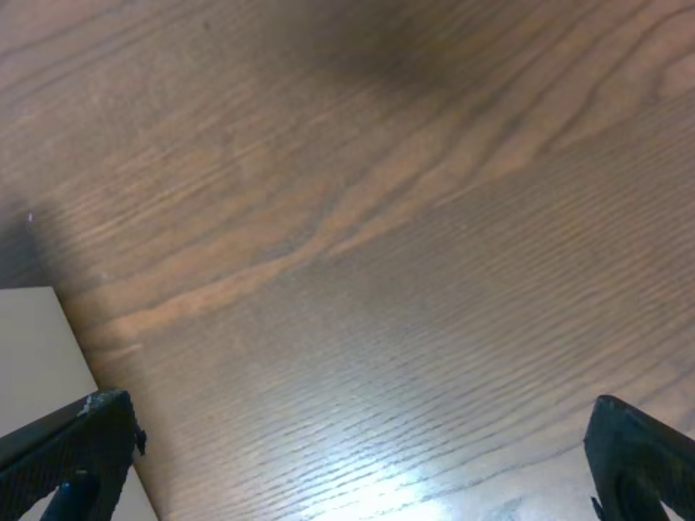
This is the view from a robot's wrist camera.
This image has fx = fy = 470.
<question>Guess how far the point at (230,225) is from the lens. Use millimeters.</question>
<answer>311 millimetres</answer>
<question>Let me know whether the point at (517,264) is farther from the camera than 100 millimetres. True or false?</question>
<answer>true</answer>
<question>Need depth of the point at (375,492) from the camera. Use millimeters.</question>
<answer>295 millimetres</answer>
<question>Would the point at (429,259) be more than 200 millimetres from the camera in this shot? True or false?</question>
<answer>true</answer>
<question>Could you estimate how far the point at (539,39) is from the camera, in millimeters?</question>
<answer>283 millimetres</answer>
